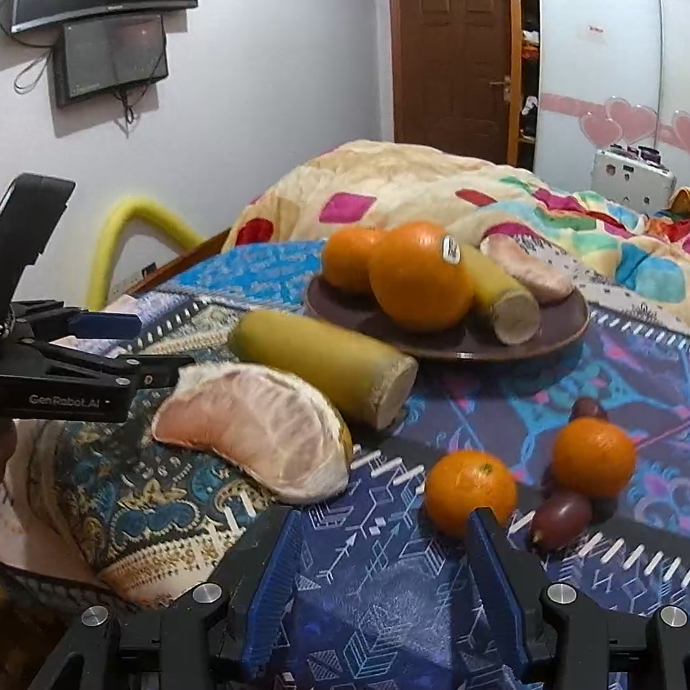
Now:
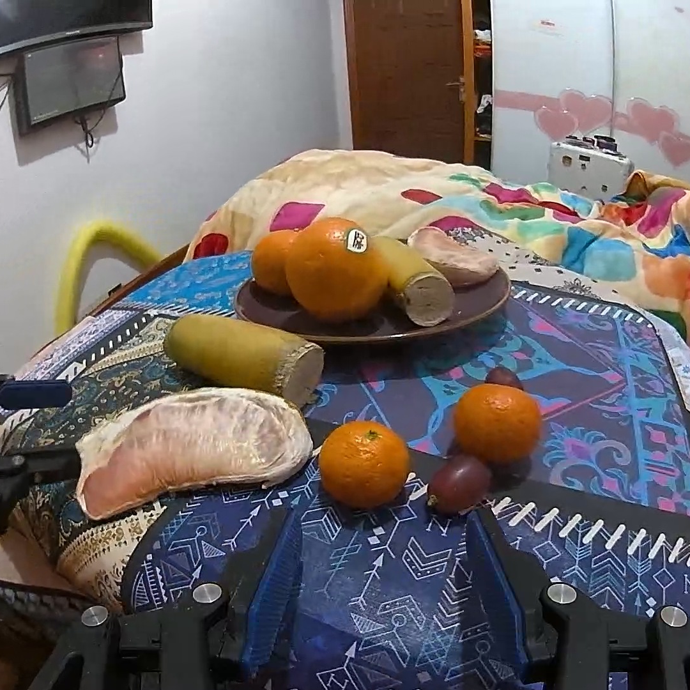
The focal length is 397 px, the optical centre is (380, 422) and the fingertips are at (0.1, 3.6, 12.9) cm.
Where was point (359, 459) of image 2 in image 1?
[473, 492]
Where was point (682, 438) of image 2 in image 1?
out of view
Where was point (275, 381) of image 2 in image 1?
[370, 396]
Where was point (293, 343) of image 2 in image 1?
[390, 356]
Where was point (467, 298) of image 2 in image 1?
[546, 316]
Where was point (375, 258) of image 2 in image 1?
[464, 269]
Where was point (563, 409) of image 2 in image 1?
[642, 443]
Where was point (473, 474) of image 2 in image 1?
[578, 511]
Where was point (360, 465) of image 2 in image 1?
[474, 499]
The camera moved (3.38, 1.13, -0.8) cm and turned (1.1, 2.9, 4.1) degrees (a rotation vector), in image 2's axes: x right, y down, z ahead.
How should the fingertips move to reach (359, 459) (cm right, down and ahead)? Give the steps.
In image 1: (473, 492)
Lens distortion: small
With the camera's turn undone = (473, 492) rotated by (-1.1, -2.9, -4.1) degrees = (457, 493)
Disparity in x = 457 − 359 = 98 px
Pixels from centre = 457 − 380 = 77 px
Depth = (focal length × move right − pixels from centre × move ahead) ÷ disparity = (397 × 3.38 − 77 × (-0.8)) ÷ 98 = (1341.86 − (-61.6)) ÷ 98 = 1403.46 ÷ 98 = 14.3 cm
Right of the camera = (x − centre x) × depth ÷ focal length = (359 − 380) × 14.3 ÷ 397 = -0.8 cm
Down from the camera = (y − centre y) × depth ÷ focal length = (459 − 422) × 14.3 ÷ 397 = 1.3 cm
Offset = (right, down, depth) − fingertips = (-0.8, 1.3, 14.3) − (0.1, 3.6, 12.9) = (-0.9, -2.3, 1.4) cm
Would closing now pinch that exact spot? no
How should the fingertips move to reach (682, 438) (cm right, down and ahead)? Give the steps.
In image 1: out of view, so can't triangulate
Depth ≈ 16.5 cm
Right of the camera ≈ 16.0 cm
Down from the camera ≈ 0.8 cm
Offset = (right, down, depth) − fingertips = (16.0, 0.8, 16.5) − (0.1, 3.6, 12.9) = (15.9, -2.8, 3.6) cm
Would closing now pinch that exact spot? no
